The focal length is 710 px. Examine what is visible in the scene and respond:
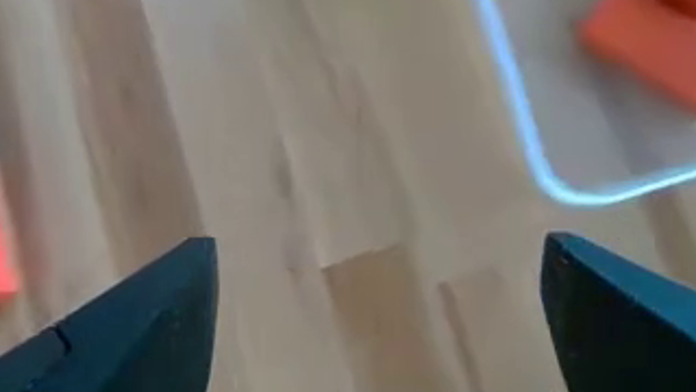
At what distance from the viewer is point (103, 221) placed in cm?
31.8

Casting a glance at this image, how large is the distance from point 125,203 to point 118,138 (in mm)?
31

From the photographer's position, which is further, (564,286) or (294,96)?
(294,96)

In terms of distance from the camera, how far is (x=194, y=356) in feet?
0.300

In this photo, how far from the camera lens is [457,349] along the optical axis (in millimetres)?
301

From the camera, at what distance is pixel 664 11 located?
28.5cm

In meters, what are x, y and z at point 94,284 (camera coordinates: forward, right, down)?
(0.316, -0.114, 0.039)

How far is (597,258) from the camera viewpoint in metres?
0.097

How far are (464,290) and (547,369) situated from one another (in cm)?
4.5

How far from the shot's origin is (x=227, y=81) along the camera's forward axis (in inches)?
12.53

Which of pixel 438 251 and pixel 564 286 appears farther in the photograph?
pixel 438 251

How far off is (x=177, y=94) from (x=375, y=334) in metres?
0.139

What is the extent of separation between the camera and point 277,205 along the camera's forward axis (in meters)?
0.312

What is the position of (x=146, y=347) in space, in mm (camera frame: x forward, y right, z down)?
(74, -21, 16)

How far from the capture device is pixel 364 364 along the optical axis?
0.304 metres

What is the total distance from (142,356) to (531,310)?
0.817 feet

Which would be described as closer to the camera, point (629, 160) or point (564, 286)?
point (564, 286)

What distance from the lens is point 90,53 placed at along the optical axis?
1.067ft

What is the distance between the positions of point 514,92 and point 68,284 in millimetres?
217

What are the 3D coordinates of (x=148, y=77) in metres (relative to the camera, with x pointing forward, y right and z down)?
(0.322, -0.093, -0.055)

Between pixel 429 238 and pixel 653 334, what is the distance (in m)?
0.227

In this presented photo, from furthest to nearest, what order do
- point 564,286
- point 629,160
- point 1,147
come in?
point 1,147 > point 629,160 > point 564,286

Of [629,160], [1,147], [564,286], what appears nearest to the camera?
[564,286]
